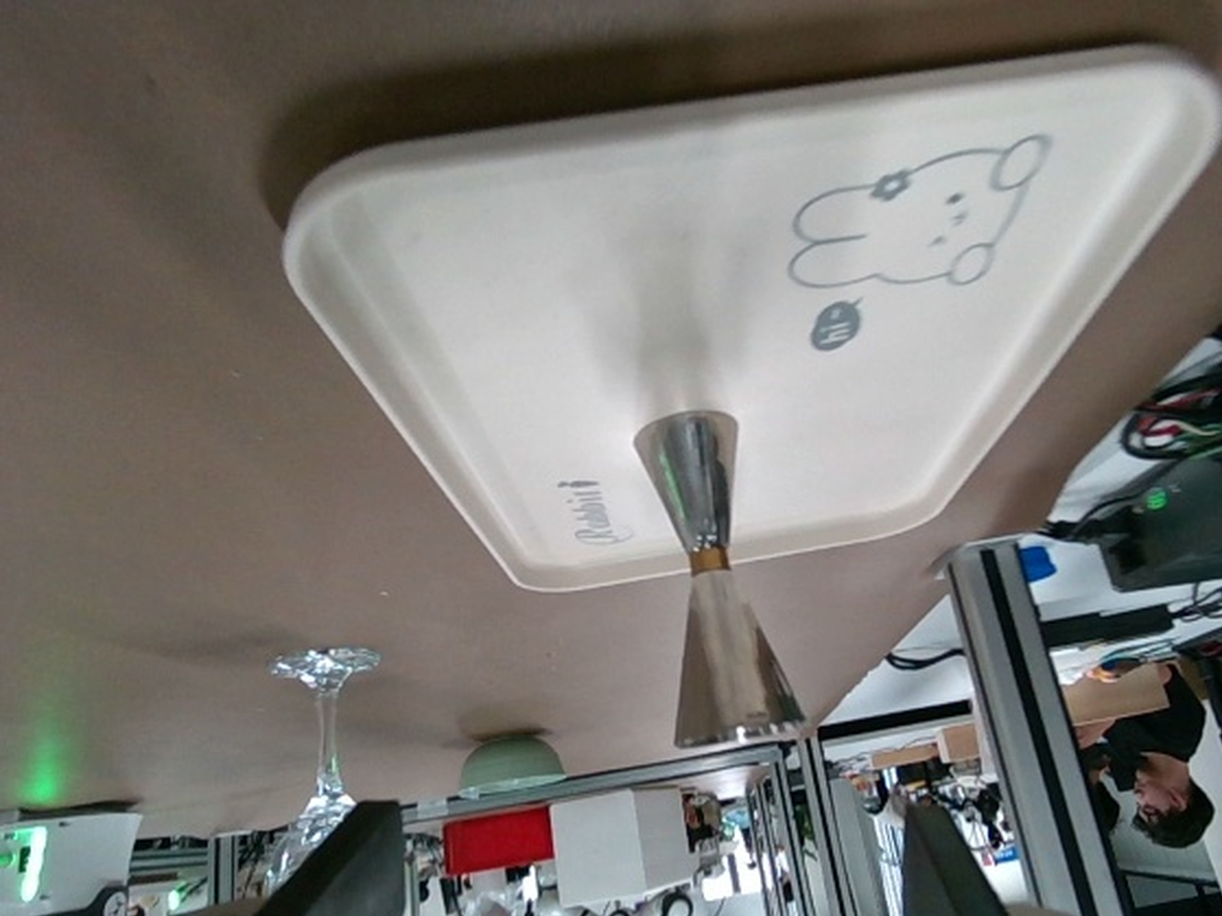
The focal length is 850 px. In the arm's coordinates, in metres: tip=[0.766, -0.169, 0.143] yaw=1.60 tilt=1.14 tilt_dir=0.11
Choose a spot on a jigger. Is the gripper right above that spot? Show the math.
Jigger: at (735, 694)
Spot straight below the gripper: (555, 253)
Offset right in the image ≈ 0.028 m
Offset up in the image ≈ -0.104 m
Image right, in the arm's axes = (cos(yaw), sin(yaw)) = (cos(1.60), sin(1.60)) = (-0.029, 1.000)
Image up, in the arm's axes = (-sin(yaw), cos(yaw)) = (-1.000, -0.029)
Move = offset right × image right + offset up × image up = 0.028 × (-0.029, 1.000) + (-0.104) × (-1.000, -0.029) = (0.103, 0.031) m
Target = tip + move = (0.766, -0.169) + (0.103, 0.031) = (0.869, -0.138) m
Length of the move = √(0.103² + 0.031²) = 0.108 m
Lined up (within 0.02 m)? 0.108 ≥ 0.02, so no
